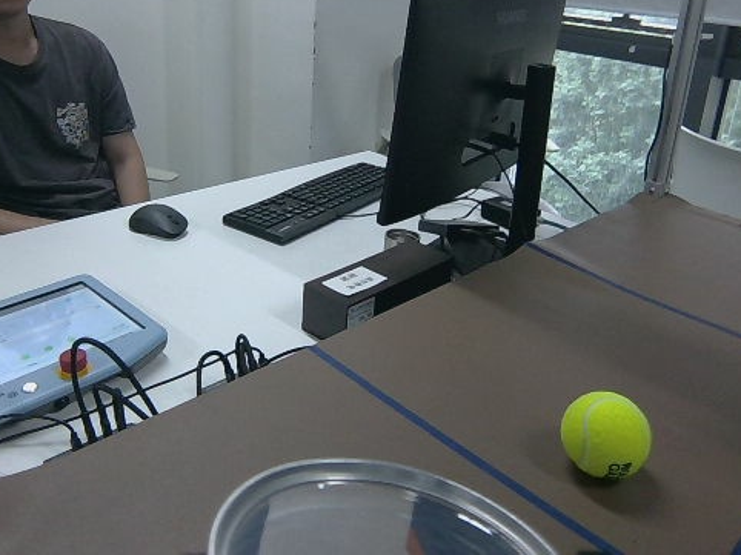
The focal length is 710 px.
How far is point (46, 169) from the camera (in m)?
1.513
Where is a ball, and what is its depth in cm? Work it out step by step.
Pixel: (606, 432)
Edges: (605, 391), (605, 477)
Size in pixels = 477 − 391 = 86 px
Actual size ≈ 6.5 cm
Depth = focal length × actual size ÷ size in pixels = 710 × 6.5 ÷ 86 = 53.7 cm
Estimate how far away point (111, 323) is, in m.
0.889
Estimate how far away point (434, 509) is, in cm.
53.3
